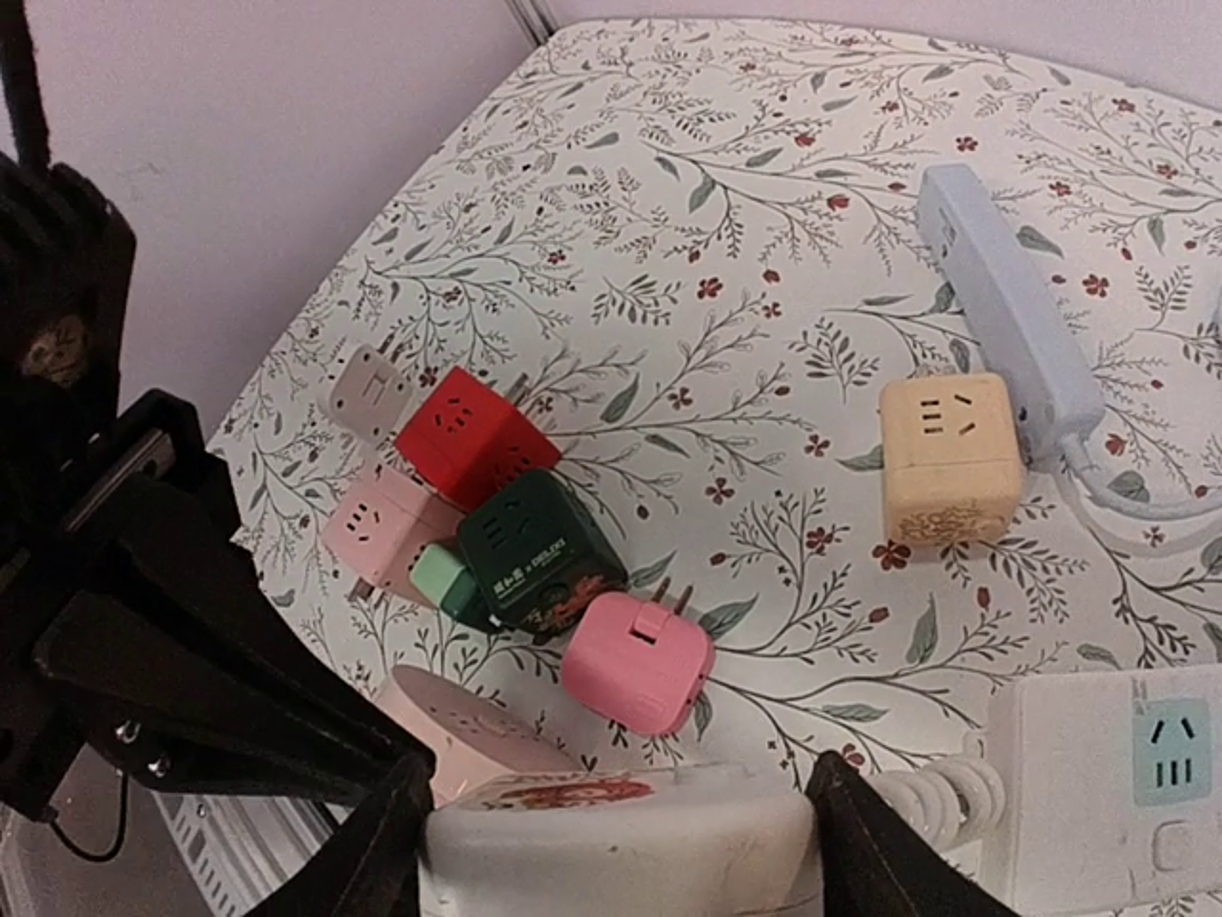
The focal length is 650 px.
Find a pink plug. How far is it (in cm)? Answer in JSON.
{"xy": [638, 663], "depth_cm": 28.8}
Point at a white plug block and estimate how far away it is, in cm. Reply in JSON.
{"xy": [367, 396], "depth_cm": 41.9}
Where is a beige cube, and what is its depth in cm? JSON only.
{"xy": [951, 463], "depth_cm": 23.1}
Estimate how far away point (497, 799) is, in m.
0.086
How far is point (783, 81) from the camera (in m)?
0.461
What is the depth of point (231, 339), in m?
0.579
